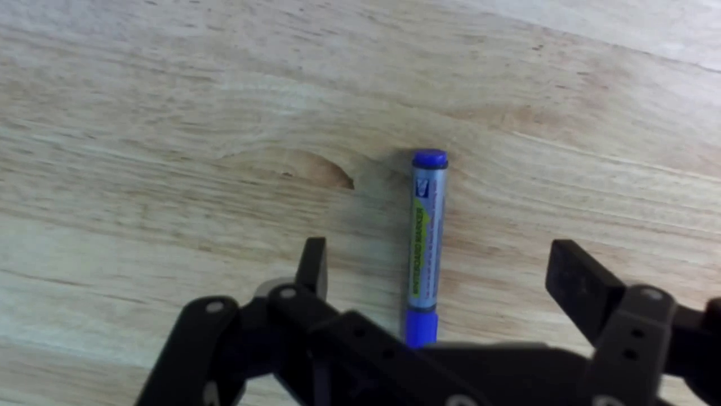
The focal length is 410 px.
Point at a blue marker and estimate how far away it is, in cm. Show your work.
Location: (429, 158)
Edges: (410, 248), (440, 249)
Apparent span = √((440 − 410)² + (249 − 248)²) = 30 px
True span ≈ 1.7 cm
Distance = focal length × true span ÷ apparent span = 410 × 1.7 ÷ 30 = 23.2 cm
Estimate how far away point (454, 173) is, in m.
0.230
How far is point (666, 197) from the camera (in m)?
0.233
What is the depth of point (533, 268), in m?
0.250
